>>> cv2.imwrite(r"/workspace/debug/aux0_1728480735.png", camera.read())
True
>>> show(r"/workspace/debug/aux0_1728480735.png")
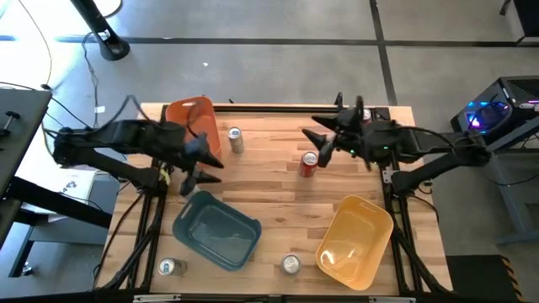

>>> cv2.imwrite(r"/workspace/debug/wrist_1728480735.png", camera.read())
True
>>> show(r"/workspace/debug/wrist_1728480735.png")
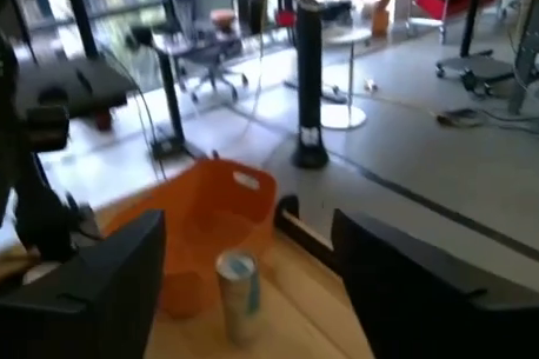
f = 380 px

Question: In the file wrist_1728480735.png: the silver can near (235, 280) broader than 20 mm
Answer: Yes.

